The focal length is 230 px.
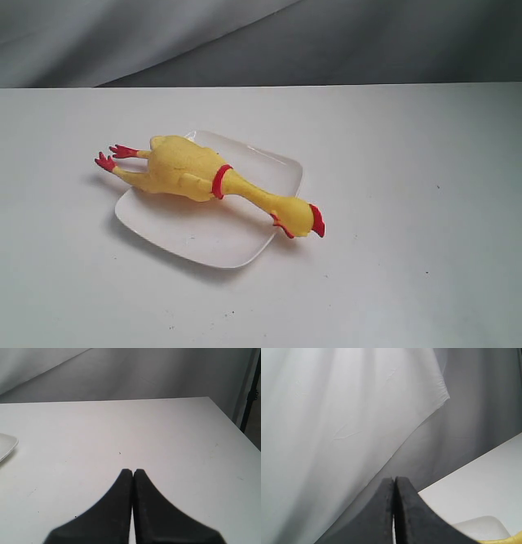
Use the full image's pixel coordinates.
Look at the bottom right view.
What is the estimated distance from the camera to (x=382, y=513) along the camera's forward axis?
0.264 feet

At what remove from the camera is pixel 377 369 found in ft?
2.590

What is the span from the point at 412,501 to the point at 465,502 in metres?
0.566

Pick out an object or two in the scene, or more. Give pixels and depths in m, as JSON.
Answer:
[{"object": "plate", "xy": [479, 525], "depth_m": 0.528}]

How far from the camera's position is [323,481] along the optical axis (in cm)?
81.6

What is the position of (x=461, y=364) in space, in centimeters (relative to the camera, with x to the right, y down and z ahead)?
(26.8, -31.3, 89.7)

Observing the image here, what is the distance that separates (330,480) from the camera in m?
0.824

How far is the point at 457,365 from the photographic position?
890mm

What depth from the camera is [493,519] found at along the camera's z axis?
1.740 feet

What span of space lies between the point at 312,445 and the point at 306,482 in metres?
0.127

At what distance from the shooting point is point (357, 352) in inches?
30.03

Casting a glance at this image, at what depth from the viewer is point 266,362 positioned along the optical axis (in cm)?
69.9

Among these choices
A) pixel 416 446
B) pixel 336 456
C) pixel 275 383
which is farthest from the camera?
pixel 416 446

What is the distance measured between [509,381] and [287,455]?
93.0 centimetres

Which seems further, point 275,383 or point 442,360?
point 442,360

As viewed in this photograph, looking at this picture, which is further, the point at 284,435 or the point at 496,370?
the point at 496,370

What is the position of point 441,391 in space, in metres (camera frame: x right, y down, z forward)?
(0.184, -0.201, 0.860)

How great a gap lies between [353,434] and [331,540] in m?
0.766
